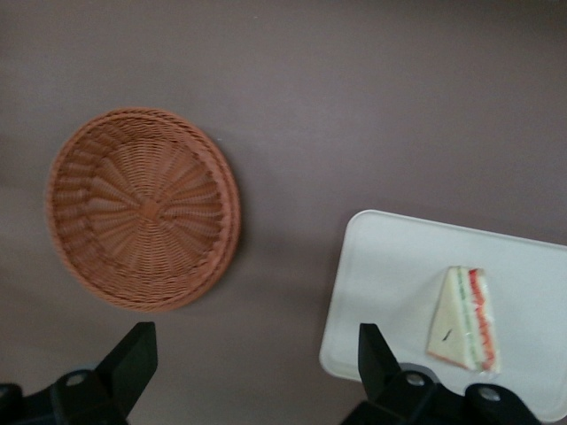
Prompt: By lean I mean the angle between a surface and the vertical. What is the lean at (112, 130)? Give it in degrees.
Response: 30

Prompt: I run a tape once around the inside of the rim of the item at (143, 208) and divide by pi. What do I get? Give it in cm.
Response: 27.3

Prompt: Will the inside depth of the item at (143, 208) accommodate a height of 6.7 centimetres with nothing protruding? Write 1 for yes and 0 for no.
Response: 0

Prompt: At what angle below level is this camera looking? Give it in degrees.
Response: 82

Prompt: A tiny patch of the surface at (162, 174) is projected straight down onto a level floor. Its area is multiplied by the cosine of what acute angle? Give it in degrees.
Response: 2

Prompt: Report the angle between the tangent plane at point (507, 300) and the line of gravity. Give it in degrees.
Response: 90

